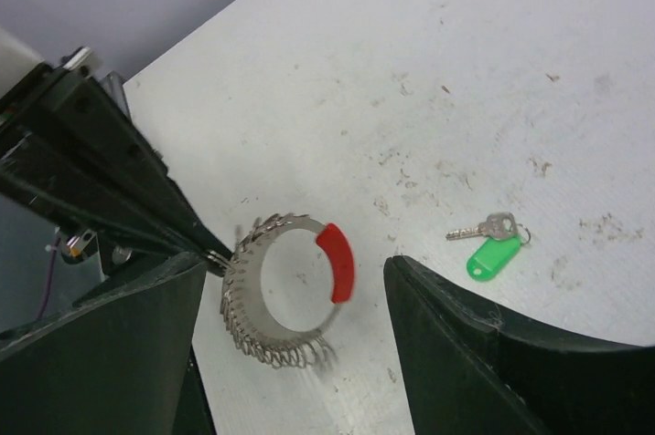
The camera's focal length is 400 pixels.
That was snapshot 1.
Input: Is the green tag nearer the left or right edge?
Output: Right
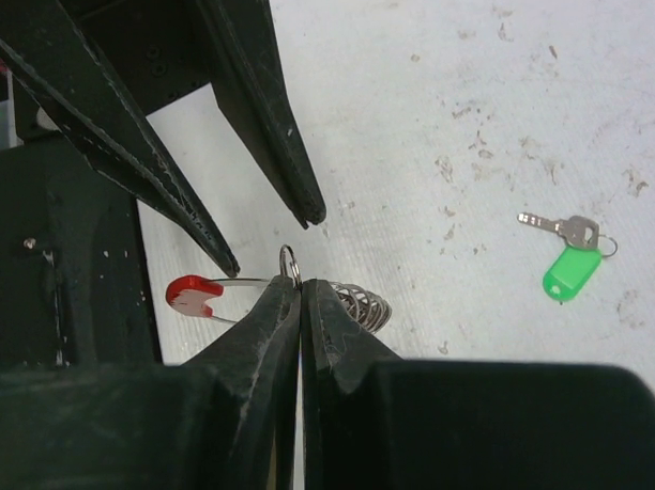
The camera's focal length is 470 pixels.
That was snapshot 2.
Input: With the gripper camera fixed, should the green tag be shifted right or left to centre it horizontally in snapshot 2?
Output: Left
